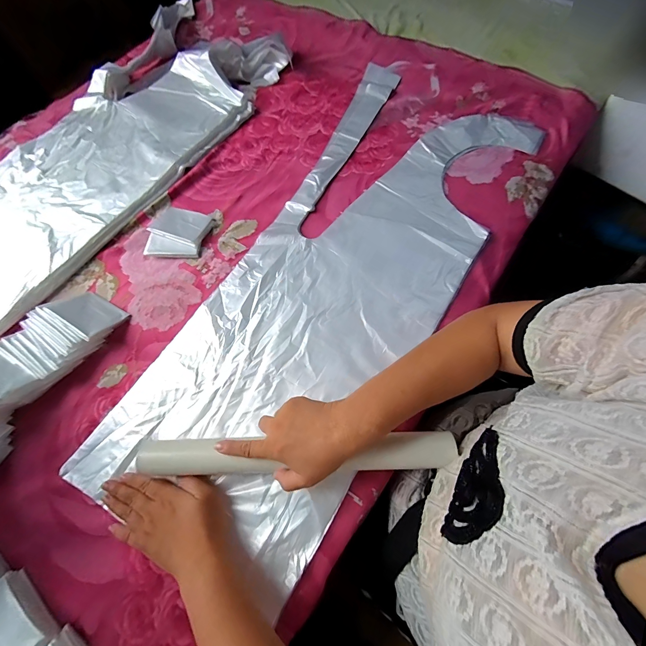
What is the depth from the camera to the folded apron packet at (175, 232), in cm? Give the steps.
Opposite edges: (147, 227), (212, 227)
Physical size across the line of sight ≈ 11.0 cm
Apparent size = 212 - 147 = 65 px
Focal length ≈ 300 px
Depth = focal length × physical size / apparent size = 300 × 11.0 / 65 = 50.8 cm
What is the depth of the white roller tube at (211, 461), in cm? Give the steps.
Opposite edges: (135, 459), (458, 449)
Physical size across the line of sight ≈ 37.1 cm
Apparent size = √((458 - 135)² + (459 - 449)²) = 323 px
Depth = focal length × physical size / apparent size = 300 × 37.1 / 323 = 34.5 cm
